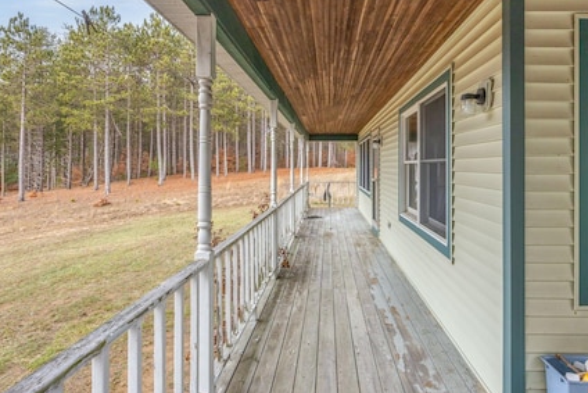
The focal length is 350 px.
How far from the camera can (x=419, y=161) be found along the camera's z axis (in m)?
4.32

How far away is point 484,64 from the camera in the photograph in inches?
90.8

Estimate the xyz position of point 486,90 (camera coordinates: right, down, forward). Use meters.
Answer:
(1.34, -0.74, 2.27)

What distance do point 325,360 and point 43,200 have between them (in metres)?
21.1

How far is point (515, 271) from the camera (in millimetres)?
2044

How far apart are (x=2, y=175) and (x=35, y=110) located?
722cm

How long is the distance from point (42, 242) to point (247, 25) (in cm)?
1204

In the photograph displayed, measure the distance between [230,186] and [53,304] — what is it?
1472cm

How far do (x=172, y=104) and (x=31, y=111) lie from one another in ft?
23.3

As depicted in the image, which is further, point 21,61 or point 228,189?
point 228,189

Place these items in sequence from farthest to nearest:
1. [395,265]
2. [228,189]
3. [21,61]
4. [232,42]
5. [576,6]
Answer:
1. [228,189]
2. [21,61]
3. [395,265]
4. [232,42]
5. [576,6]

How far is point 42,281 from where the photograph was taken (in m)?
8.14

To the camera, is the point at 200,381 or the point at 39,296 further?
the point at 39,296

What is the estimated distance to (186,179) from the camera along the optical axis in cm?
2567

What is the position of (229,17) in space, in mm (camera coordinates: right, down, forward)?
(-443, -1265, 2392)

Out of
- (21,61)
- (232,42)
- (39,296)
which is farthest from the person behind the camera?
(21,61)

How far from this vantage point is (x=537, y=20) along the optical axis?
1901 millimetres

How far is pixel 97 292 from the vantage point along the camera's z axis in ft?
22.9

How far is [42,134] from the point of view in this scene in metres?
23.5

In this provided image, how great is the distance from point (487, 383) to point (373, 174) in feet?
19.9

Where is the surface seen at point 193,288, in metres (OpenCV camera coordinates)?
(-0.60, 0.54, 2.29)

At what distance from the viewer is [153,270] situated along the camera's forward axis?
7.80 metres

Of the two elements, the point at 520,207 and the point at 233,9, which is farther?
the point at 233,9
